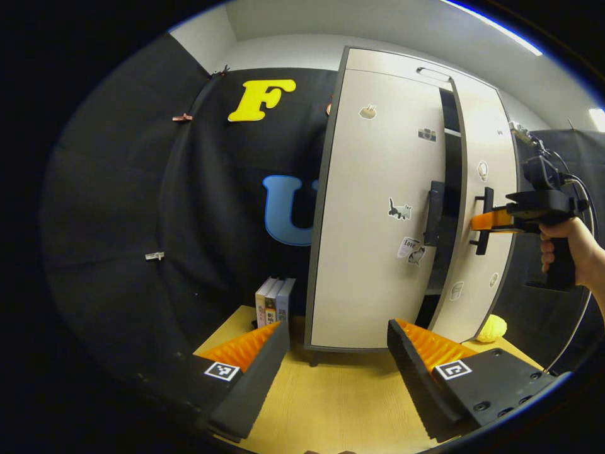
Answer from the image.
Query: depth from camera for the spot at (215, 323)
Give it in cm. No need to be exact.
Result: 92 centimeters.
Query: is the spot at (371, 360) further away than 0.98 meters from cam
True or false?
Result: False.
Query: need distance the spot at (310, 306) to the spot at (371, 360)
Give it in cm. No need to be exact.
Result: 34 centimeters.
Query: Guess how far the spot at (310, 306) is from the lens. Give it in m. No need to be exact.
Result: 0.43 meters.
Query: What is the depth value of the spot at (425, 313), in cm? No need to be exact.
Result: 38 centimeters.
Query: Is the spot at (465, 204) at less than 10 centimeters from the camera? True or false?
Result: False.
